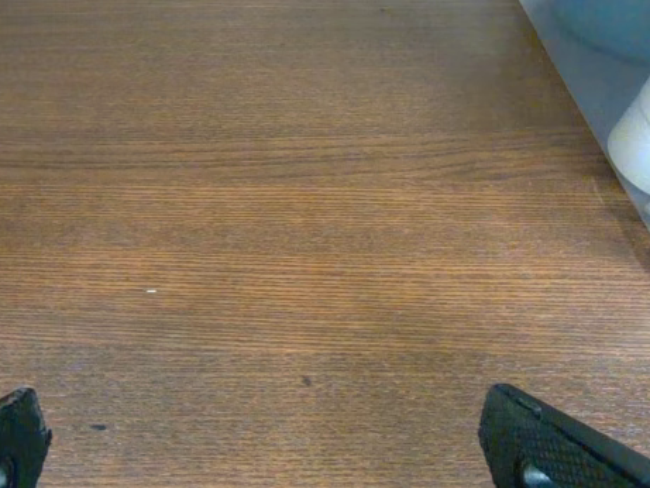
The container at (630, 43) on the left side of the tool? True or false?
false

Going 10 centimetres along the direction the fingers point: short of the container at (630, 43) still? True or false?
true

Homework: given the wrist camera view, must the robot's hand move up or down to point directly at the container at (630, 43)?
That's a move up.

